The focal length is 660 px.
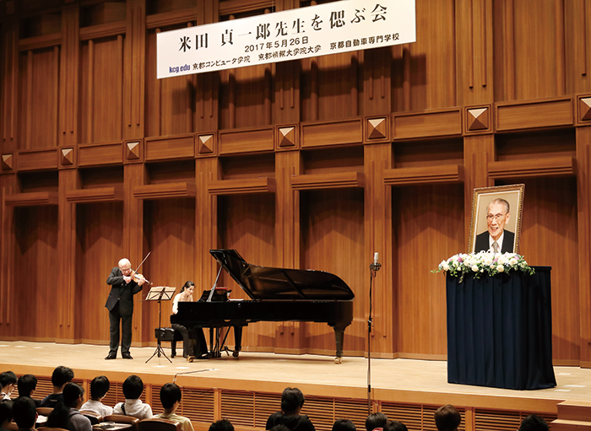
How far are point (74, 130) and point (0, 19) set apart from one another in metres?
2.65

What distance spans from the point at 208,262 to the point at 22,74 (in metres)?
5.04

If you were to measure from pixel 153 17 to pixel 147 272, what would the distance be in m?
4.02

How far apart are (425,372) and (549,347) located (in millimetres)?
1627

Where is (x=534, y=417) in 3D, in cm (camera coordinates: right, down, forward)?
(114, 97, 316)

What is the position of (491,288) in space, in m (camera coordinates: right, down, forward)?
(1.71, 0.63, 5.75)

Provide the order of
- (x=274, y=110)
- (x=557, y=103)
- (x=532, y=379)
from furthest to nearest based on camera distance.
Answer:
1. (x=274, y=110)
2. (x=557, y=103)
3. (x=532, y=379)

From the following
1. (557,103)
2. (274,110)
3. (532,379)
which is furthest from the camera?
(274,110)

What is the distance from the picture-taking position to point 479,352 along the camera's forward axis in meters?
5.77

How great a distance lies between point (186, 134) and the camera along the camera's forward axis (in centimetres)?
995

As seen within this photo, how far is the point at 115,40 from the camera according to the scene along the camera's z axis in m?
10.8

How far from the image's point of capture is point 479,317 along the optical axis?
5.81 metres

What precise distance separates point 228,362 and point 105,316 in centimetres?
335

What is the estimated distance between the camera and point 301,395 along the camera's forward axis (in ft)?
12.9

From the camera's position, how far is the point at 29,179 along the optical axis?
37.0 ft

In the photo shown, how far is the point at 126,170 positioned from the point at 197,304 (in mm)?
3507

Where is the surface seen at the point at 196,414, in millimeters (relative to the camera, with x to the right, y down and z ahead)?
(-950, 1908, 6320)

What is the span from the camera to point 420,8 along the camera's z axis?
8.85 meters

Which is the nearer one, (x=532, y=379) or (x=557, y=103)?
(x=532, y=379)

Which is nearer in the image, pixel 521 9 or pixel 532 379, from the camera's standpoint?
pixel 532 379

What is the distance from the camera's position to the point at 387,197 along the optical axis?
8633mm

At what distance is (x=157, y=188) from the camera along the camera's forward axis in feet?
32.6
